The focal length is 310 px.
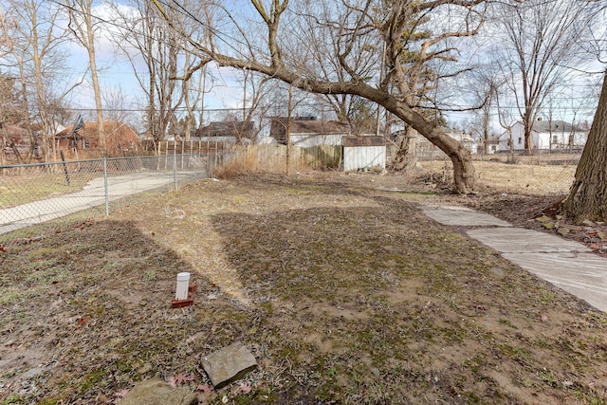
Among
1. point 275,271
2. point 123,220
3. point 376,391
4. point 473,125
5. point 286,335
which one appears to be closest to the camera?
point 376,391

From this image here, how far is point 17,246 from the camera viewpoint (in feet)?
13.8

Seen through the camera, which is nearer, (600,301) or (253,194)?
(600,301)

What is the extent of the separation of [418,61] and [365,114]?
37.7 ft

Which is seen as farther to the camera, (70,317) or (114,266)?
(114,266)

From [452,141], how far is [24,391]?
8.79 m

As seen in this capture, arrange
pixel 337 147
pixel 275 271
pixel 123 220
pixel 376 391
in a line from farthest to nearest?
pixel 337 147 → pixel 123 220 → pixel 275 271 → pixel 376 391

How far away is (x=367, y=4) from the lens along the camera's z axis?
7.04 m

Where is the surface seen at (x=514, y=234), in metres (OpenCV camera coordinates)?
(3.23, 0.49, 4.71)

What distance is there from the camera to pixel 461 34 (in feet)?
27.4

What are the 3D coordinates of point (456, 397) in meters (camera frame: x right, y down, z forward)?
(0.79, 1.01, 1.60)

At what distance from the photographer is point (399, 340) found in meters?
2.09

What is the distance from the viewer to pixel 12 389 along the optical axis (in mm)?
1692

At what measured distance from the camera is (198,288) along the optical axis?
2994 millimetres

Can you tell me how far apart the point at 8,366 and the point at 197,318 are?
1118 millimetres

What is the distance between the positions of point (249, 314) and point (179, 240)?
7.86ft

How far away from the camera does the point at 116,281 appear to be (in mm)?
3109

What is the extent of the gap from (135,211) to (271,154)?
33.0ft

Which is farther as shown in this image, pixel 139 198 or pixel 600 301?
pixel 139 198

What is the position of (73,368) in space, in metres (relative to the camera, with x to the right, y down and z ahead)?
(-1.39, 1.00, 1.86)

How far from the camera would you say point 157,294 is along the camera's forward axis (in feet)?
9.32

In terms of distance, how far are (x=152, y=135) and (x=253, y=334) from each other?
18.1m

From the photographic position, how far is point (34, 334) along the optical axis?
7.24 feet
